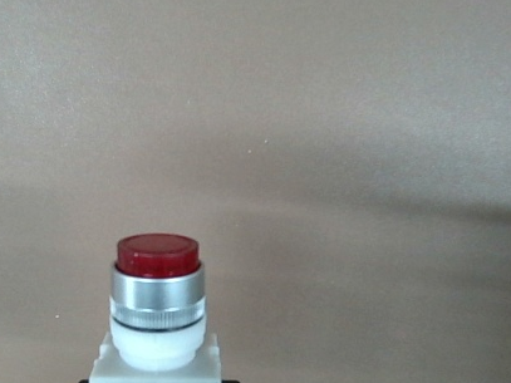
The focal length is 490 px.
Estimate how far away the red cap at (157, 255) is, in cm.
13.7
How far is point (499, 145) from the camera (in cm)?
25.3
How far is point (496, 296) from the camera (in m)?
0.273
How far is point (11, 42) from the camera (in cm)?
23.6
